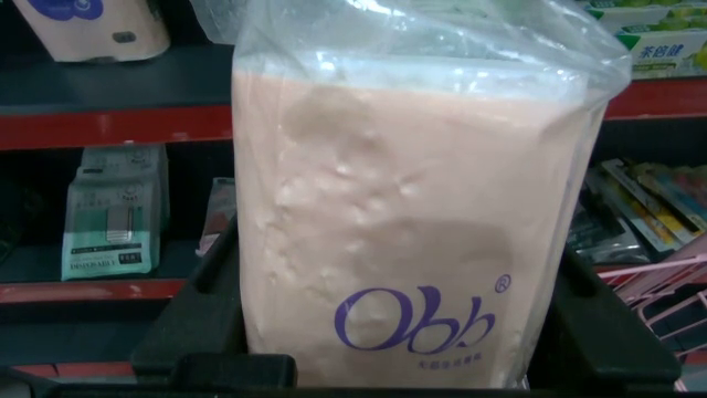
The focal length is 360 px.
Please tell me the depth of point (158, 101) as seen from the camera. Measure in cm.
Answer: 42.8 centimeters
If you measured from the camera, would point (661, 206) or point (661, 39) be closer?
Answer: point (661, 39)
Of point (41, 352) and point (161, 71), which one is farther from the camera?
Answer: point (41, 352)
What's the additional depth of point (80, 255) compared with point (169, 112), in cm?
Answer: 31.2 centimeters
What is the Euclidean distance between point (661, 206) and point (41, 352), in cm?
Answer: 173.0 centimeters
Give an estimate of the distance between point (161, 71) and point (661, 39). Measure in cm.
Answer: 58.1 centimeters
